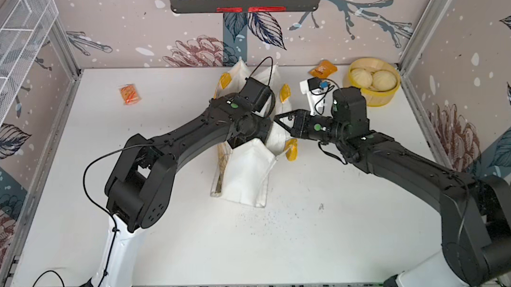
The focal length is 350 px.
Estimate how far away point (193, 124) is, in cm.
63.1
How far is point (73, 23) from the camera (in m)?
1.127
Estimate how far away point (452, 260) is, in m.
0.481
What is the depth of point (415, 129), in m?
1.076
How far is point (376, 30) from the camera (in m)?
1.195
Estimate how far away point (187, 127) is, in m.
0.621
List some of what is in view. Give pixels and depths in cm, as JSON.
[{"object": "orange snack packet", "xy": [129, 94], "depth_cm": 113.7}, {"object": "clear acrylic shelf", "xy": [21, 25], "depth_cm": 91.0}]
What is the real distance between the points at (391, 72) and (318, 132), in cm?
52.3
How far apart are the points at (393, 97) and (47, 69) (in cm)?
113.2
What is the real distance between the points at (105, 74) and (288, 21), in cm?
67.5
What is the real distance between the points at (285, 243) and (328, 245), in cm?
10.4
